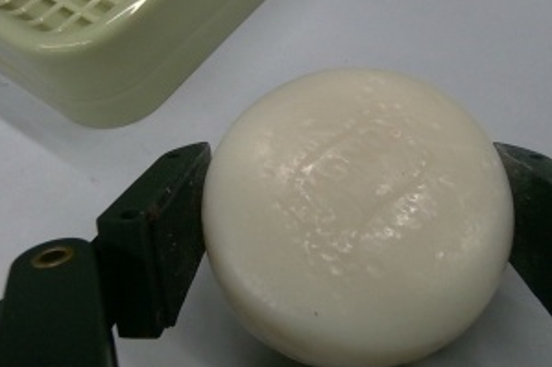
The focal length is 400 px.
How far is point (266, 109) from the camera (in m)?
0.082
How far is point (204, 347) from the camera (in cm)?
9.9
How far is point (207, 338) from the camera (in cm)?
10.0
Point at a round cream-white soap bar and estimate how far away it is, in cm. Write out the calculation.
Pixel: (357, 214)
Edges: (204, 220), (512, 220)
Apparent span = 512 − 204 = 308 px
Physical span ≈ 5.7 cm
Depth = focal length × physical span / apparent span = 400 × 5.7 / 308 = 7.4 cm
